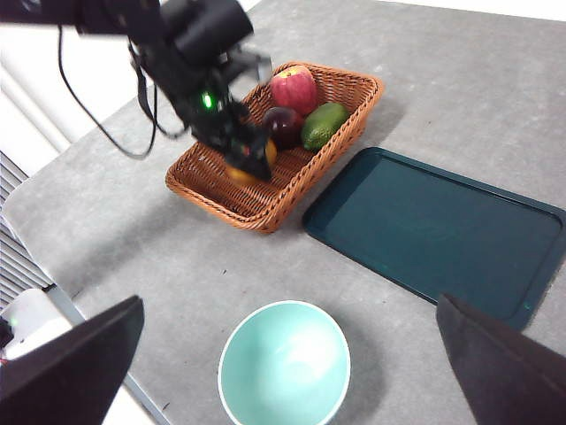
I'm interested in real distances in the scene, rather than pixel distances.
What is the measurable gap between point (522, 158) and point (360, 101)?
0.728 feet

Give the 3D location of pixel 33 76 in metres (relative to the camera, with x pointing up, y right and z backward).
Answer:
(0.423, -0.806, -1.255)

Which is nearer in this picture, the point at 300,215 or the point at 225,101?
the point at 225,101

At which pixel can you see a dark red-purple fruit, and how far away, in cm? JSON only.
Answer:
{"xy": [283, 123], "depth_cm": 54.4}

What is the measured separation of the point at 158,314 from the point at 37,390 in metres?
0.427

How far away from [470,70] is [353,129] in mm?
238

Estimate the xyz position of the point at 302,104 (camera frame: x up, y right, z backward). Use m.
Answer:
(0.155, 0.019, -0.576)

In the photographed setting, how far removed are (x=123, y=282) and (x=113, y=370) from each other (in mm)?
458

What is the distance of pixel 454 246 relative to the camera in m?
0.433

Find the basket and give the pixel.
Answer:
(265, 199)

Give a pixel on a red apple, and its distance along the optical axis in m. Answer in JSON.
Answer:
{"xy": [297, 86], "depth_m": 0.573}

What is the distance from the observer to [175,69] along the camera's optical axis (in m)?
0.393

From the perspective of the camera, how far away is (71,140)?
142.7cm

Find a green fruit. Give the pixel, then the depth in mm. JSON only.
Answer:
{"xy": [322, 123], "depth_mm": 528}

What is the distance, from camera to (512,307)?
0.379 meters

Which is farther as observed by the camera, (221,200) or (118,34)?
(221,200)

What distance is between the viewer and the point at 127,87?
1481mm

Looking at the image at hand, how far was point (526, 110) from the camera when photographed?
0.530m

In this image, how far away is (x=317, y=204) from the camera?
51.9 cm

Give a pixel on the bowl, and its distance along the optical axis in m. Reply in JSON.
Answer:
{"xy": [283, 363], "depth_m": 0.405}

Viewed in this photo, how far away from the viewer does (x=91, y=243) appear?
1.931 ft

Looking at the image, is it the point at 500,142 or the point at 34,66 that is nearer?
the point at 500,142
